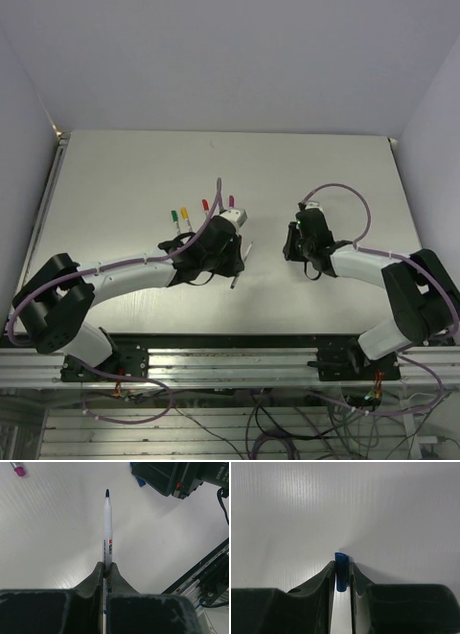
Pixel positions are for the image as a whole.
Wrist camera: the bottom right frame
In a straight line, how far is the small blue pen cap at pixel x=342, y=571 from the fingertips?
It's 1.0 centimetres.
